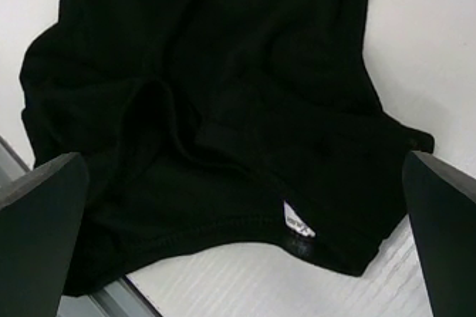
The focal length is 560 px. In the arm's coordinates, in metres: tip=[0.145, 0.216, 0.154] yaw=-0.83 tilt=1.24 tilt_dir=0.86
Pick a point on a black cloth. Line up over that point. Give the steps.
Black cloth: pixel (199, 68)
Where the gripper would land: (330, 222)
Gap right in the picture: about -0.075 m
Gap up in the picture: about 0.093 m
Picture right, in the arm's axes = (cos(yaw), sin(yaw)) = (cos(-0.83), sin(-0.83)) = (0.675, -0.738)
Picture up, in the arm's axes = (-sin(yaw), cos(yaw)) = (0.738, 0.675)
Move = gap right * picture right + gap up * picture up = -0.075 * (0.675, -0.738) + 0.093 * (0.738, 0.675) = (0.018, 0.118) m
Goal = tip + move = (0.145, 0.216) + (0.018, 0.118) = (0.163, 0.334) m
Distance to move = sqrt(0.018^2 + 0.118^2) = 0.119 m
Already lined up (within 0.02 m)? 0.119 >= 0.02, so no
